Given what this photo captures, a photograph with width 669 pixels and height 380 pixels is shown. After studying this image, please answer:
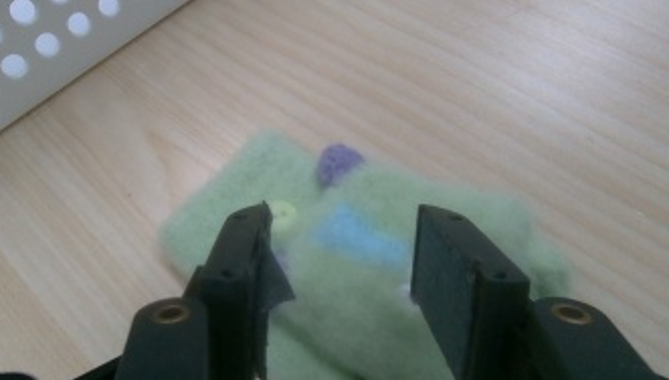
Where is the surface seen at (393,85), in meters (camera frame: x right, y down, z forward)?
(0.024, -0.043, 0.188)

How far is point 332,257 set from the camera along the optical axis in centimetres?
12.4

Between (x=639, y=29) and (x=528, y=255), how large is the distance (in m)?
0.14

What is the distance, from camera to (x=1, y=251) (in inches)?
5.86

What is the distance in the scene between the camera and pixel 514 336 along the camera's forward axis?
0.237 feet

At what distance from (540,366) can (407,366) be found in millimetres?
47

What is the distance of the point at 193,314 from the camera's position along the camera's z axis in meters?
0.06

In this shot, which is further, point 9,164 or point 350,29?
point 350,29

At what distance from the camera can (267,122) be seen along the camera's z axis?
7.02 inches

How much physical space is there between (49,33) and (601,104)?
0.723 ft

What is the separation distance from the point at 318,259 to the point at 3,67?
0.14 m

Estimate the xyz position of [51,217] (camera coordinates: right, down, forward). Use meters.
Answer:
(-0.106, 0.010, 0.156)

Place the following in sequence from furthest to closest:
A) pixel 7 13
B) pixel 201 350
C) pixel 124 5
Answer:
pixel 124 5 > pixel 7 13 > pixel 201 350

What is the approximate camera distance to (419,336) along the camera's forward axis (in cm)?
9.7

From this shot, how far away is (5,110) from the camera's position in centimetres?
16.9

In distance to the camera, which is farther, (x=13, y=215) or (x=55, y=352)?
(x=13, y=215)

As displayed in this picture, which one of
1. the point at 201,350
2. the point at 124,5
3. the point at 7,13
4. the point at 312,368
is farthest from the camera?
the point at 124,5

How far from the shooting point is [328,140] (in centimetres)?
17.4

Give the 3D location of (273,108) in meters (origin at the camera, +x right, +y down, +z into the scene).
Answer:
(-0.025, -0.034, 0.182)

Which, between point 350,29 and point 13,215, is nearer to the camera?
point 13,215

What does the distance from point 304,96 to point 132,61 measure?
0.269 ft

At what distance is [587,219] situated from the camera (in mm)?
157

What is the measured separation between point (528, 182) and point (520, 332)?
105 mm
